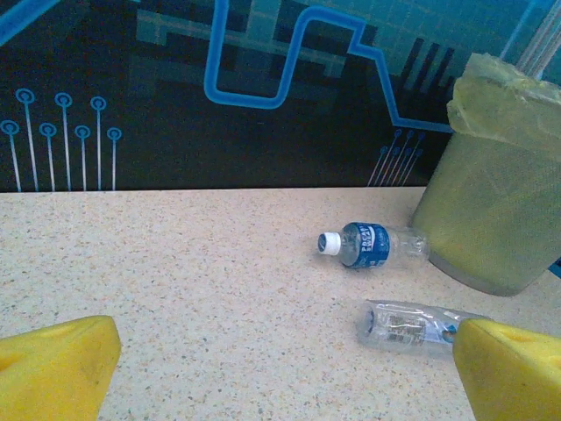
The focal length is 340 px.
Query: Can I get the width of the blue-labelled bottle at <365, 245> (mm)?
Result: 59 millimetres
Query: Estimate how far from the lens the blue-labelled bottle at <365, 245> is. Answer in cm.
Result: 45.2 centimetres
